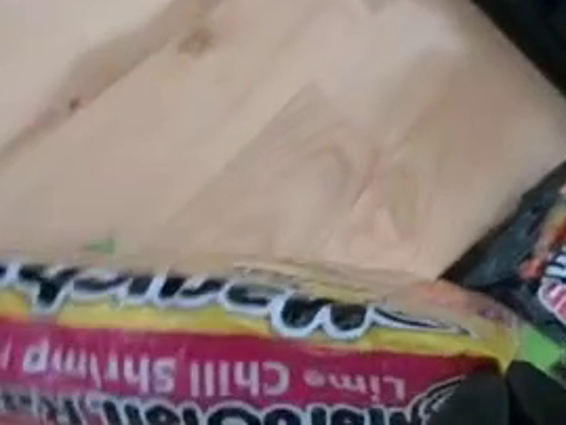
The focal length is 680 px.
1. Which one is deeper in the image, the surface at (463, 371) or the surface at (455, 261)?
the surface at (455, 261)
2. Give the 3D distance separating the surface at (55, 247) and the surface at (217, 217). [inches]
about 2.1 inches
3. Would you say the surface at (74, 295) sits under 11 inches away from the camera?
yes
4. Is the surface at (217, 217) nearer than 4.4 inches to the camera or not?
no
